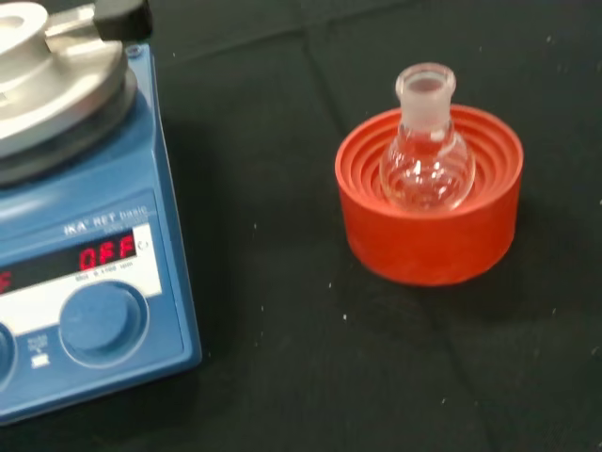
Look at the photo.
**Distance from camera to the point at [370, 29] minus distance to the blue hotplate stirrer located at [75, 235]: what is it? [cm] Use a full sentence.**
The distance from the camera to the point at [370, 29] exceeds that to the blue hotplate stirrer located at [75, 235] by 21.2 centimeters.

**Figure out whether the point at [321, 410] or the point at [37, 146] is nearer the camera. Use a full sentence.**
Between the point at [37, 146] and the point at [321, 410], the one closer to the camera is the point at [321, 410].

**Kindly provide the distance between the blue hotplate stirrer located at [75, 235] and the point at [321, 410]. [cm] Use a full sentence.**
The actual distance between the blue hotplate stirrer located at [75, 235] and the point at [321, 410] is close to 14.9 centimeters.

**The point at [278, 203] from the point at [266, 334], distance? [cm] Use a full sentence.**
The point at [278, 203] and the point at [266, 334] are 9.9 centimeters apart.

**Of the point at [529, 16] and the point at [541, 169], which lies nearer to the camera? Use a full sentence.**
Out of the point at [529, 16] and the point at [541, 169], closest to the camera is the point at [541, 169].

